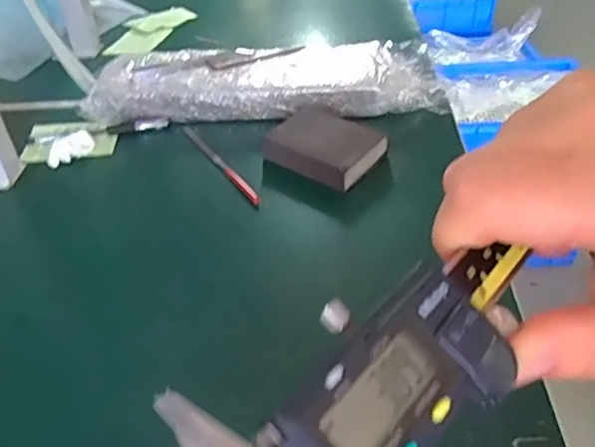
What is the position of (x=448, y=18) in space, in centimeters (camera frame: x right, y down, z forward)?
(41.8, -56.5, 167.2)

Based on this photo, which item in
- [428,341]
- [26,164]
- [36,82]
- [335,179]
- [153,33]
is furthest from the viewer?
[153,33]

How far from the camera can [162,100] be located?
2.023 feet

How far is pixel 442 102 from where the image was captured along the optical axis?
2.050 feet

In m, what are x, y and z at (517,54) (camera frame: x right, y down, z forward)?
(0.583, -0.447, 1.603)

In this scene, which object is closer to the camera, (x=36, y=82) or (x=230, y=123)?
(x=230, y=123)

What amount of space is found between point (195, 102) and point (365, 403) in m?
0.529

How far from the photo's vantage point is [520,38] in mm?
1574

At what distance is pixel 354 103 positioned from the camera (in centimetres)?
60.8

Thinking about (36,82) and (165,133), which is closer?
(165,133)

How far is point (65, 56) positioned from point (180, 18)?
0.265 metres

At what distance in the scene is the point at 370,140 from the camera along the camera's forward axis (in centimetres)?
54.5

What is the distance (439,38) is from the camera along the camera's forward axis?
1.609 meters

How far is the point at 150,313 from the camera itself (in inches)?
23.61

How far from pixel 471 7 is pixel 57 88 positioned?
1243mm

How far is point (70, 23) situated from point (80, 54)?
0.038 meters

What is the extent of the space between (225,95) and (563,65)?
104.8cm

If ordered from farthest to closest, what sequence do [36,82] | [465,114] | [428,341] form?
1. [465,114]
2. [36,82]
3. [428,341]

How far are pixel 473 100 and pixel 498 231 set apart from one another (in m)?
1.204

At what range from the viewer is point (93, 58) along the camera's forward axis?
2.532ft

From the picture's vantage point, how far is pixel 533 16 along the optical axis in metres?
1.538

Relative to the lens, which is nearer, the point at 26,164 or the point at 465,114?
the point at 26,164

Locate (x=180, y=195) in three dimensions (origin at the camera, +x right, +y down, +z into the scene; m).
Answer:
(-0.117, -0.028, 0.608)
